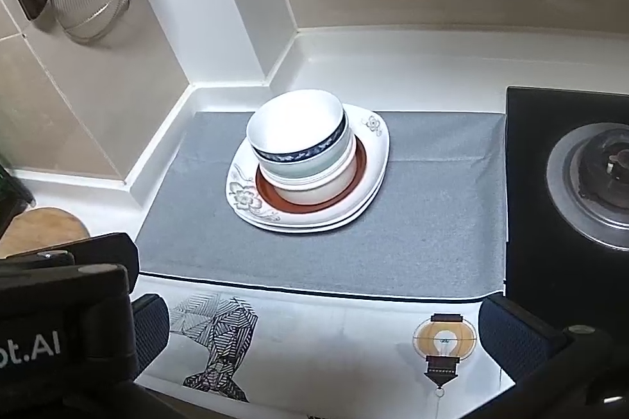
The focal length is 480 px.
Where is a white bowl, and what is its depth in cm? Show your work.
Pixel: (293, 127)
Edges: (249, 142), (343, 110)
Span in the image = √((343 − 249)² + (142 − 110)²) = 99 px
Actual span ≈ 12.0 cm
Distance = focal length × actual span / span in the image = 480 × 12.0 / 99 = 58.2 cm
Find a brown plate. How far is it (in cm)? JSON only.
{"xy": [265, 188], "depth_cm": 63.7}
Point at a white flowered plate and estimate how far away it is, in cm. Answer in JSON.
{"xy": [369, 127], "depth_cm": 64.4}
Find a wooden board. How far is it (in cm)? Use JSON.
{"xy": [41, 229], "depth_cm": 70.9}
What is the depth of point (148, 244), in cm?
64.0
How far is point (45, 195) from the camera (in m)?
0.769
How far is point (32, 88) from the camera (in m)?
0.548
